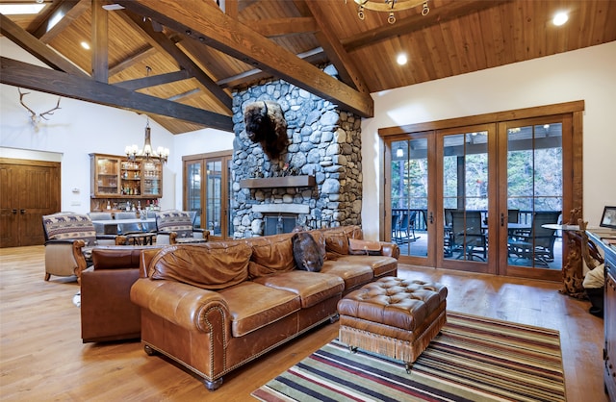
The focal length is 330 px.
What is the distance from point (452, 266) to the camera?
5.55m

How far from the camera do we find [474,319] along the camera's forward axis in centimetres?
331

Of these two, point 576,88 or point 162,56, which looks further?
point 162,56

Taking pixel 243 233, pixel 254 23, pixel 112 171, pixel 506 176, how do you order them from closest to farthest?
1. pixel 254 23
2. pixel 506 176
3. pixel 243 233
4. pixel 112 171

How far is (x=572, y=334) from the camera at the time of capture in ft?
9.74

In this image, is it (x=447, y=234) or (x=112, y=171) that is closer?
(x=447, y=234)

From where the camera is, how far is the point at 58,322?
330 cm

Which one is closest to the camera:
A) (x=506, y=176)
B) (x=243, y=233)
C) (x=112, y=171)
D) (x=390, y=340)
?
(x=390, y=340)

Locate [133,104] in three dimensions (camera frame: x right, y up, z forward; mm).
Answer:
(-3001, 1662, 5586)

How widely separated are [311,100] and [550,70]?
370 cm

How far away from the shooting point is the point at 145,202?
33.7 ft

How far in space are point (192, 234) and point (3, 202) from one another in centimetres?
591

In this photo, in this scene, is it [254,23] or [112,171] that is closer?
[254,23]

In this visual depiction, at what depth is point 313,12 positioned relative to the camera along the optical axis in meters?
4.70

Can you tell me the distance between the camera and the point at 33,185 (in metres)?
8.73

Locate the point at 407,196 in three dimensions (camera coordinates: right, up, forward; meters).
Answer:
(1.84, 0.08, 6.00)

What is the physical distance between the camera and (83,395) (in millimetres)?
2053

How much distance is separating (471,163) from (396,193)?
1374 mm

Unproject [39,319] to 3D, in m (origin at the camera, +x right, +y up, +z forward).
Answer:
(-2.78, -1.23, 3.37)

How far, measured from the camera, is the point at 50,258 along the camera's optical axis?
4887 mm

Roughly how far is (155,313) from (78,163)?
852 cm

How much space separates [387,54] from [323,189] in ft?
8.20

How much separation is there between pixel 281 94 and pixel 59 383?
5599mm
